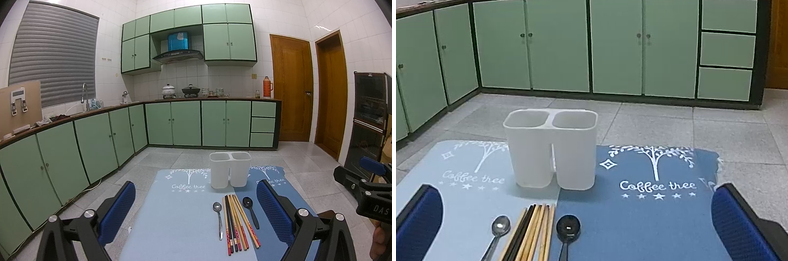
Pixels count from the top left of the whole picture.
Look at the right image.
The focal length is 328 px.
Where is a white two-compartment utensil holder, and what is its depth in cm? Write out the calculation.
Pixel: (551, 149)
Opposite edges: (508, 147), (595, 150)
Apparent size = √((595 - 508)² + (150 - 147)²) = 87 px
Actual size ≈ 14.4 cm
Depth = focal length × actual size / apparent size = 328 × 14.4 / 87 = 54.3 cm
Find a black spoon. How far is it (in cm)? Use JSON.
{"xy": [564, 248], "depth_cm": 41.7}
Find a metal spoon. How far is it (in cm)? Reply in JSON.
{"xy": [489, 250], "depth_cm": 41.2}
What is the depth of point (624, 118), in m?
2.035
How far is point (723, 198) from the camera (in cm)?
10.0
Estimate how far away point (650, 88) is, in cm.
218.8
